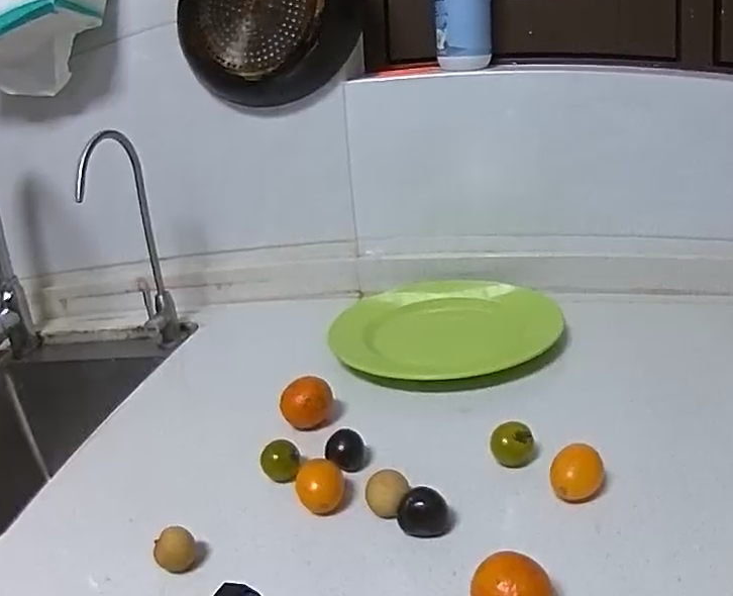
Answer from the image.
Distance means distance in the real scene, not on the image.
The segment joining the spot at (351, 384) and the spot at (580, 496) has a length of 9 inches.
The distance between the lens and the spot at (31, 241) is 33 inches.
The vector from the spot at (31, 241) to the spot at (327, 92) has a length of 20 inches.
The spot at (618, 134) is at a depth of 24 inches.
